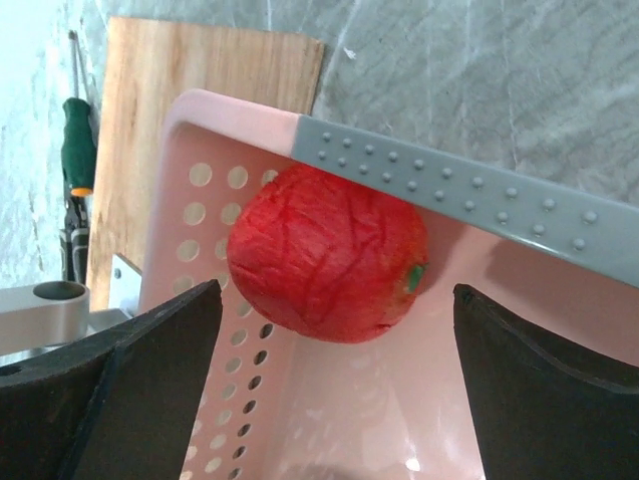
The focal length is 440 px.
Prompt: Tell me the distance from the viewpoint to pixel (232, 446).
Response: Approximately 22.7 cm

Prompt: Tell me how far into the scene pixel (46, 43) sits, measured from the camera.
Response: Approximately 47.5 cm

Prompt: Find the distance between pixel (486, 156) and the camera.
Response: Approximately 15.8 cm

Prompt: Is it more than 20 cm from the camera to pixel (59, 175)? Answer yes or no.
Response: Yes

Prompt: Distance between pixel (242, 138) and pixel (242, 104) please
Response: Approximately 1.0 cm

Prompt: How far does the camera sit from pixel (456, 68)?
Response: Approximately 16.4 cm

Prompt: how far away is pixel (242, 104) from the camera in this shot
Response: Approximately 12.8 cm

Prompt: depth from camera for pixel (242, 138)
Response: Approximately 12.8 cm

